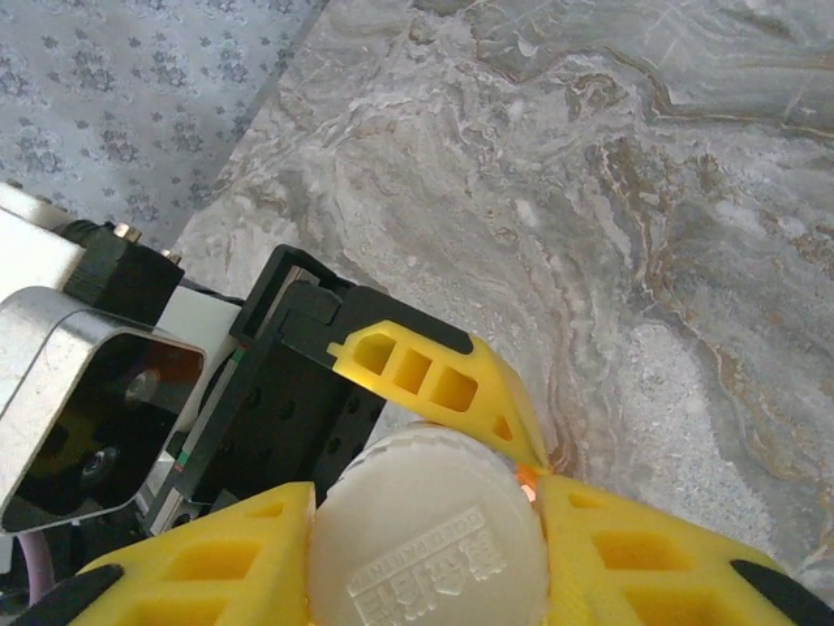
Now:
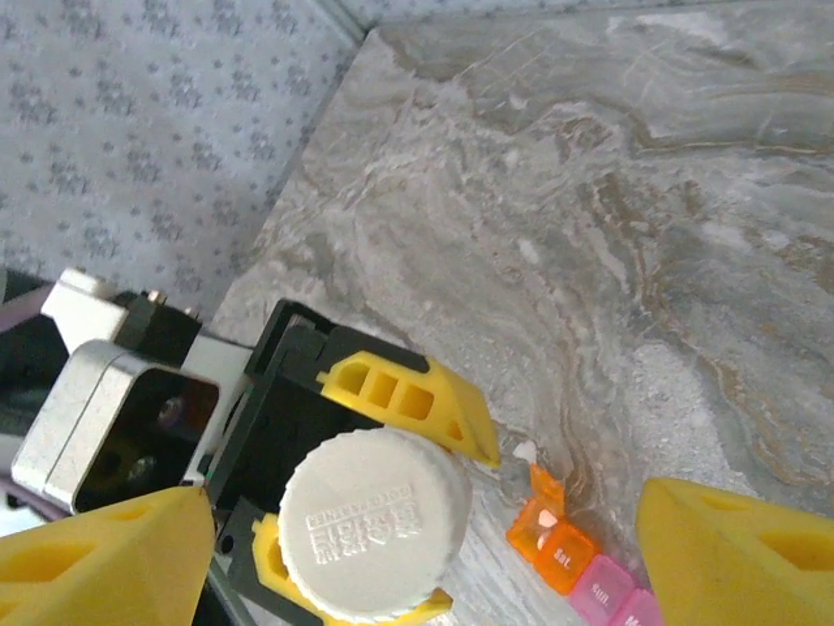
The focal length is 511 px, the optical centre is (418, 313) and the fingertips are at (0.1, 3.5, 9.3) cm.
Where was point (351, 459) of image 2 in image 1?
[399, 481]
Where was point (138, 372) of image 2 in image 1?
[101, 339]
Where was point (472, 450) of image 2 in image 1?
[523, 453]
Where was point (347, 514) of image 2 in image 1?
[400, 564]
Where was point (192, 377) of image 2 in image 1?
[171, 343]
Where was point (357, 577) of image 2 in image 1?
out of view
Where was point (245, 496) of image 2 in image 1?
[229, 489]
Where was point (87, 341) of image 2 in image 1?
[24, 288]
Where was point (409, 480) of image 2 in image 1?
[477, 503]
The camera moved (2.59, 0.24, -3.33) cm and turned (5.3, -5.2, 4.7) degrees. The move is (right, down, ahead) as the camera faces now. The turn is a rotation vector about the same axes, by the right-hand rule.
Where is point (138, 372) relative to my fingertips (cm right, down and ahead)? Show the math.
Same point in image 1: (101, 339)
Lens distortion: small
With the camera's turn undone = (101, 339) rotated by (-5.3, 5.2, -4.7) degrees = (164, 407)
Shift in y = 407 - 372 = 35 px
Pixels from centre = 407 - 313 = 94 px
Depth = (focal length × move down - pixels from centre × move ahead) / shift = (511 × 0.24 - 94 × (-3.33)) / 35 = (122.64 - (-313.02)) / 35 = 435.66 / 35 = 12.4 cm
Right of the camera = (x - centre x) × depth / focal length = (138 - 418) × 12.4 / 511 = -6.8 cm
Down from the camera = (y - centre y) × depth / focal length = (372 - 313) × 12.4 / 511 = 1.4 cm
From the fingertips = (right, down, depth) - fingertips = (-6.8, 1.4, 12.4) - (0.1, 3.5, 9.3) = (-6.9, -2.1, 3.1) cm
Is that point where the fingertips would close? no
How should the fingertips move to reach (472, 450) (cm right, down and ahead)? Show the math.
Same point in image 1: (523, 453)
Lens distortion: small
With the camera's turn undone = (523, 453) rotated by (-5.3, 5.2, -4.7) degrees = (590, 498)
Shift in x = 590 - 472 = 118 px
Pixels from centre = 590 - 418 = 172 px
Depth = (focal length × move right - pixels from centre × move ahead) / shift = (511 × 2.59 - 172 × (-3.33)) / 118 = (1323.49 - (-572.76)) / 118 = 1896.25 / 118 = 16.1 cm
Right of the camera = (x - centre x) × depth / focal length = (472 - 418) × 16.1 / 511 = 1.7 cm
Down from the camera = (y - centre y) × depth / focal length = (450 - 313) × 16.1 / 511 = 4.3 cm
From the fingertips = (right, down, depth) - fingertips = (1.7, 4.3, 16.1) - (0.1, 3.5, 9.3) = (1.6, 0.8, 6.8) cm
Is that point where the fingertips would close? no
